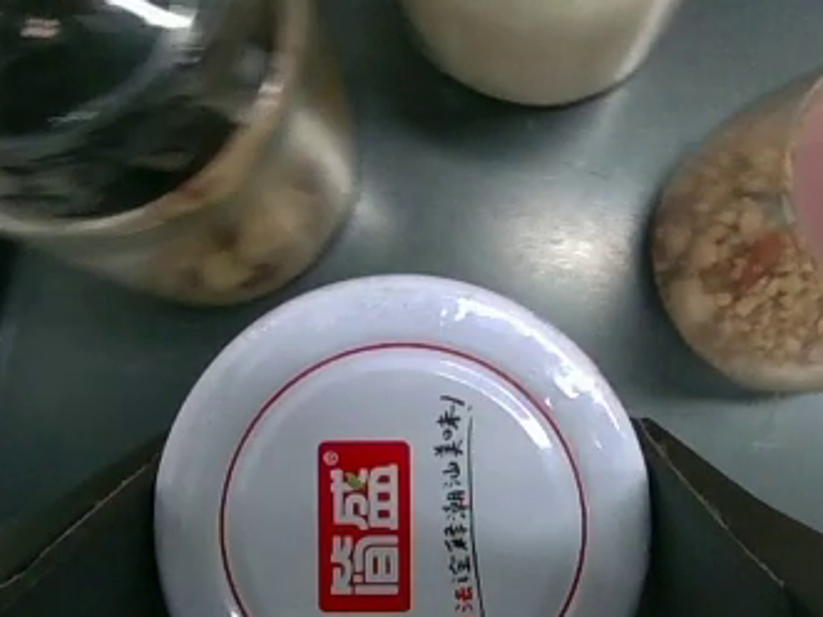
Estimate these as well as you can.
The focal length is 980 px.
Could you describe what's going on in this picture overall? A round white lid with a red logo and Chinese writing sits at the bottom, between dark gripper fingers. Around it on a grey surface are a jar with a dark, shiny top, the lower part of a pale container, and a clear container of light brown crumbly bits.
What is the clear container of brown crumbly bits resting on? It is resting on a grey, slightly shiny surface.
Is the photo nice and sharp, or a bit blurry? It is a bit soft and blurry, especially around the jar at the upper left.
